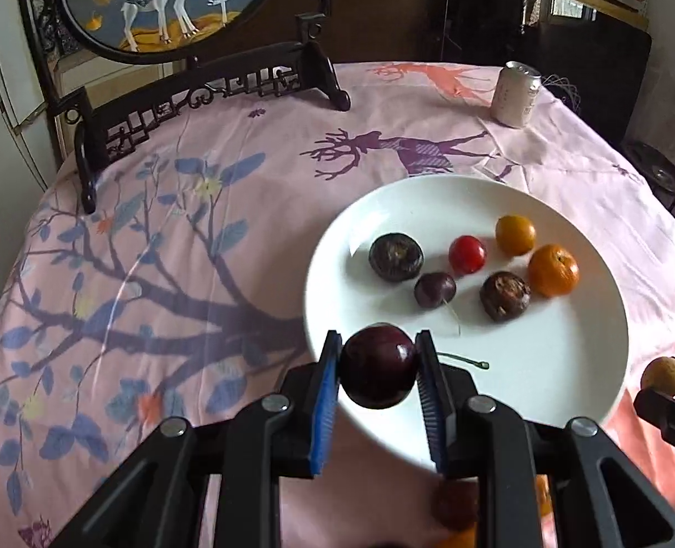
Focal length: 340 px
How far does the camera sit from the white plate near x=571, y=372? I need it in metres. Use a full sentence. From the lens, the white plate near x=571, y=372 is about 0.205 m away.
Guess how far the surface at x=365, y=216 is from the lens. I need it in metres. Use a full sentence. The distance between the lens and the surface at x=365, y=216 is 0.273 m.
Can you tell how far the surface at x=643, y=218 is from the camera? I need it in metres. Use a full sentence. The camera sees the surface at x=643, y=218 at a depth of 0.293 m.
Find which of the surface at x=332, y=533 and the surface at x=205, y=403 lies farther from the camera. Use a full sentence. Between the surface at x=332, y=533 and the surface at x=205, y=403, the more distant from the lens is the surface at x=205, y=403.
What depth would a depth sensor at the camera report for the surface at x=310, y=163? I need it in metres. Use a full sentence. From where the picture was taken, the surface at x=310, y=163 is about 0.354 m away.
